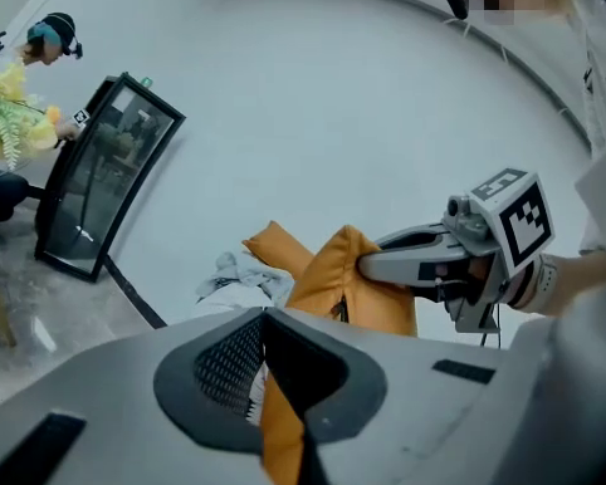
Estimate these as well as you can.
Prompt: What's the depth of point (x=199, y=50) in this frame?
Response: 80.1 cm

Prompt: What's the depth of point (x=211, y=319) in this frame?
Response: 9.1 cm

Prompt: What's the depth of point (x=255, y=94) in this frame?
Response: 78.4 cm

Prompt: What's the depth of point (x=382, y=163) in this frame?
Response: 75.8 cm

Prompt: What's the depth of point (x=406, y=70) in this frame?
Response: 75.9 cm

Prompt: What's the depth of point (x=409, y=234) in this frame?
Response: 21.5 cm

